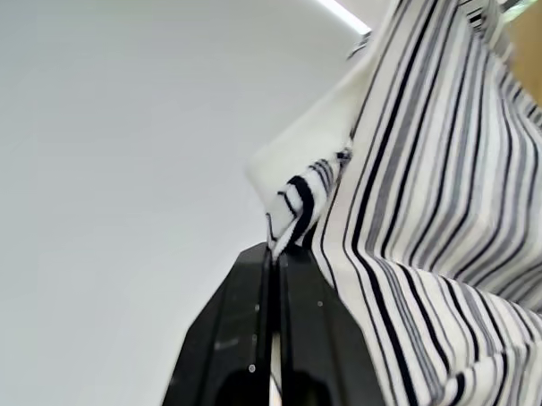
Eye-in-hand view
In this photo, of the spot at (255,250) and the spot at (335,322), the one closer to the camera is the spot at (335,322).
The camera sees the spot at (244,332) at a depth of 0.057 m.
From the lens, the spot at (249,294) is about 0.065 m away.
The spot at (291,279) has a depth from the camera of 0.068 m.
